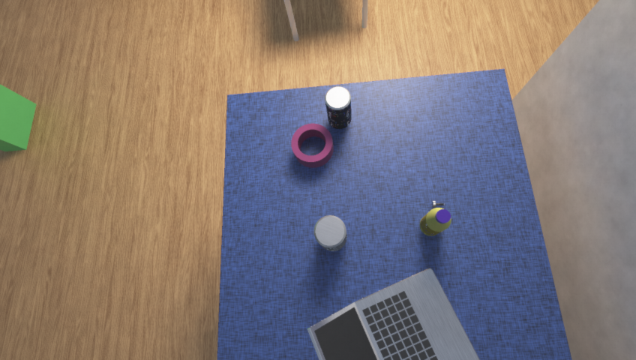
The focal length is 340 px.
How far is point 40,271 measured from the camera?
5.404 ft

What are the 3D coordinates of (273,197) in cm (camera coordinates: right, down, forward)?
(-12.2, 4.8, 92.2)

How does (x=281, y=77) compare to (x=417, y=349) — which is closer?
(x=417, y=349)

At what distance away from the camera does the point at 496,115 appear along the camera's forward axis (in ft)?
3.024

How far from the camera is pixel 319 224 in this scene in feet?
2.550

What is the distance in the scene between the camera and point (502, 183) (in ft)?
2.852

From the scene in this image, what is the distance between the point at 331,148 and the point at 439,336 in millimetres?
519

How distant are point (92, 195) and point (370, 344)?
1623mm

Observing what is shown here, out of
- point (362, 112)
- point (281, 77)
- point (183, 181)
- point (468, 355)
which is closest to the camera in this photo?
point (468, 355)

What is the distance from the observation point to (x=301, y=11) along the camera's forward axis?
1.925 metres

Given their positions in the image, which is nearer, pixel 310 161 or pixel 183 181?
pixel 310 161

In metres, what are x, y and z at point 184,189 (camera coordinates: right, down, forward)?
(-0.669, 0.047, 1.691)

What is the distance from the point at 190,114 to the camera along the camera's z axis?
1810mm

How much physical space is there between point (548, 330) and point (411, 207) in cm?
40.4

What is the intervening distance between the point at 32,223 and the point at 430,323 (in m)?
1.958

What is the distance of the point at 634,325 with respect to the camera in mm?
711

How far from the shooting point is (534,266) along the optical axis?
0.806 meters
